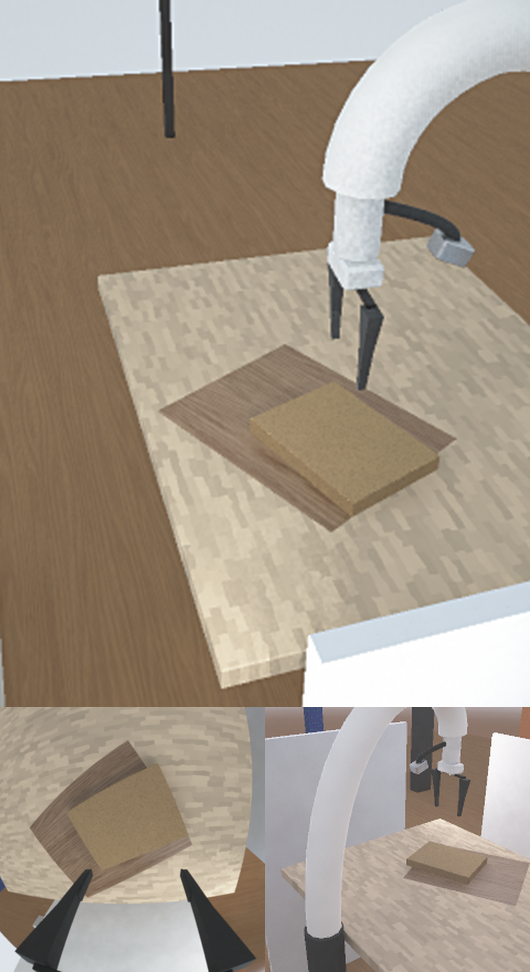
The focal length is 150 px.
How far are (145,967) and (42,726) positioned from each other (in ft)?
2.566

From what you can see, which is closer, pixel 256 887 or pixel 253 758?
pixel 253 758

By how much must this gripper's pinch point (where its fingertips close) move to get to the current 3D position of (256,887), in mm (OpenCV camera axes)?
(1312, 485, 1026)

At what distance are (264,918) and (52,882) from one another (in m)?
2.548

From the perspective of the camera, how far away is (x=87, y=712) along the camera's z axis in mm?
226

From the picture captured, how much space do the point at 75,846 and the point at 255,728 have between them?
2.550ft

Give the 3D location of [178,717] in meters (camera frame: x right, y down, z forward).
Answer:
(0.082, -0.233, 0.215)

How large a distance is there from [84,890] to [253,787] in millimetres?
716

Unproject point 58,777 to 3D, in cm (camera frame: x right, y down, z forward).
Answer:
(-16.2, -13.2, 28.6)

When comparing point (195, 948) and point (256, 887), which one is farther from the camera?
point (256, 887)

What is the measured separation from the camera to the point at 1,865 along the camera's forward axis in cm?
41.9

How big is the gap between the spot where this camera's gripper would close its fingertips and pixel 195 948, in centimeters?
53.6

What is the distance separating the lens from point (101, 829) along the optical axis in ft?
0.970

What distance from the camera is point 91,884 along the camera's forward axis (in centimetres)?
38.4

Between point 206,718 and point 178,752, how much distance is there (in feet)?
0.325

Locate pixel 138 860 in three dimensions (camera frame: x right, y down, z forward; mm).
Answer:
(13, 47, 340)

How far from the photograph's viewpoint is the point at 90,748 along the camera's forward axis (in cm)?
25.7

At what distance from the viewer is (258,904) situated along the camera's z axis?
1.283 m

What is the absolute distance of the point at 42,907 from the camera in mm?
1624

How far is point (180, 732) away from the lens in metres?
0.227

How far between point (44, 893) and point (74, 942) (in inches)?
11.63

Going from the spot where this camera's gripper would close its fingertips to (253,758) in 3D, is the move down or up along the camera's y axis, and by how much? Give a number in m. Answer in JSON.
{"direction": "up", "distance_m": 0.387}

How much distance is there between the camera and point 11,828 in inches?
13.81
